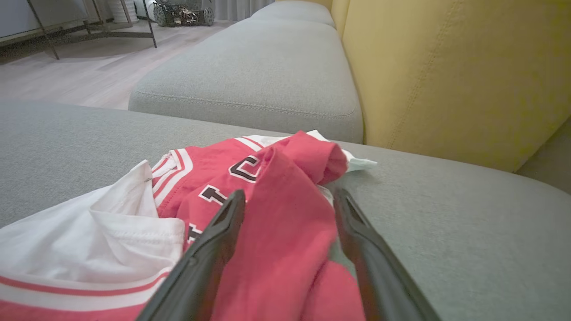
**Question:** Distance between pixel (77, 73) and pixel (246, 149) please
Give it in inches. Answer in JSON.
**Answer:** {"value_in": 72}

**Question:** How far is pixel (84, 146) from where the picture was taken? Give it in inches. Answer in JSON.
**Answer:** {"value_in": 10}

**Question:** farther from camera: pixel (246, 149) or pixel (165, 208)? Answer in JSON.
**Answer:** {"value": "pixel (246, 149)"}

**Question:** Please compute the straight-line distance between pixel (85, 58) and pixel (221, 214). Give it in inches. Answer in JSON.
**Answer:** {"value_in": 90}

